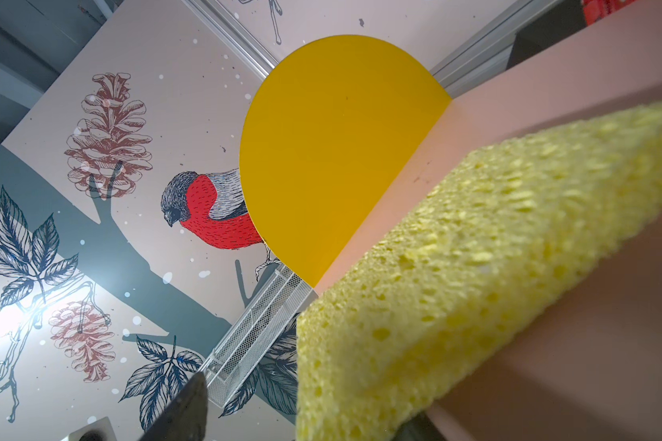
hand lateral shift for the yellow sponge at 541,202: right by 76 mm
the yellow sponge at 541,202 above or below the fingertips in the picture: above
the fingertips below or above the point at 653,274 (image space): below
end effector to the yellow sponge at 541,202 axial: 13 mm
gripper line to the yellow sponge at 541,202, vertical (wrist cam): up by 58 mm
